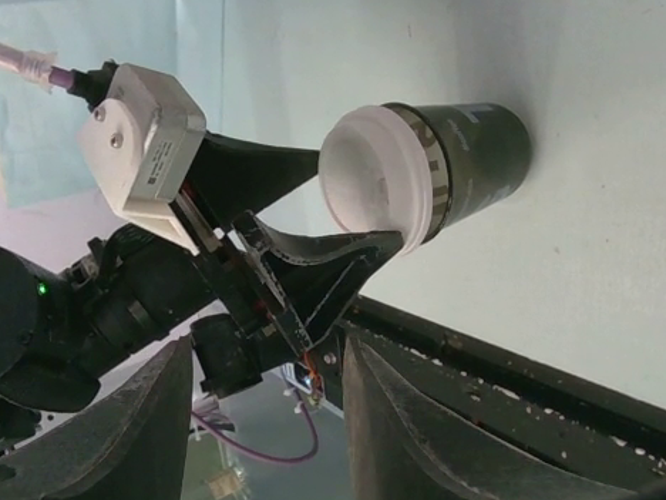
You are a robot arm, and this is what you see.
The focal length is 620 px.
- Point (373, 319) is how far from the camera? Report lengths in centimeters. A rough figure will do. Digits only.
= 62
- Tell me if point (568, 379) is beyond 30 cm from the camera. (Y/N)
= Y
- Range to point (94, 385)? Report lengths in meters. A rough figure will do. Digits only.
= 0.30
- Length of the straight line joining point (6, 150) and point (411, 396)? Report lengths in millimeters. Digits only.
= 618
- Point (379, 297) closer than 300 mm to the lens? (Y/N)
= N
